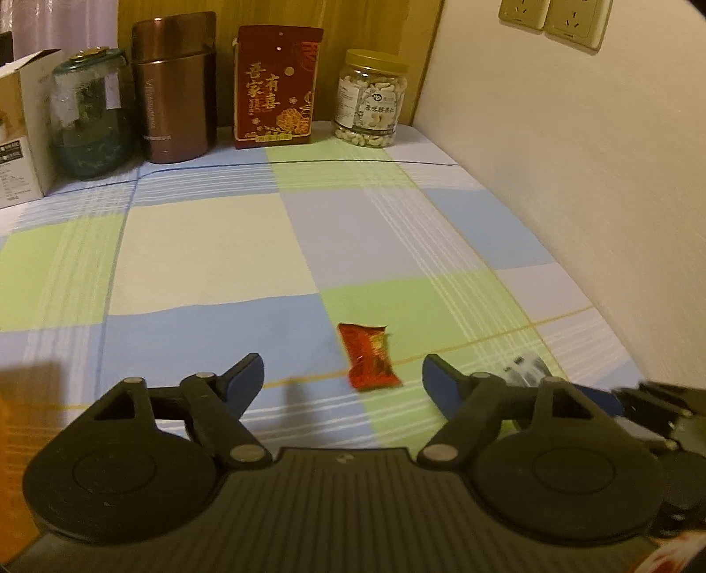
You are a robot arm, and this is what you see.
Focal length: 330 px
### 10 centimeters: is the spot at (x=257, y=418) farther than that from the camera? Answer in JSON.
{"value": true}

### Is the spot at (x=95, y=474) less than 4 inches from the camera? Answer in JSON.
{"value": true}

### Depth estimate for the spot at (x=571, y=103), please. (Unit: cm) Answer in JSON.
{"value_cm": 27.1}

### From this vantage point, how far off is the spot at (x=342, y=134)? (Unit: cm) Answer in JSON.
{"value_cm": 45.6}

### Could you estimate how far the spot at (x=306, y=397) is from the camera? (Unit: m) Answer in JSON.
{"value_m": 0.191}

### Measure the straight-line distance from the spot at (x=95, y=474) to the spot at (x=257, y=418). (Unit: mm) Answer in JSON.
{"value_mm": 141}

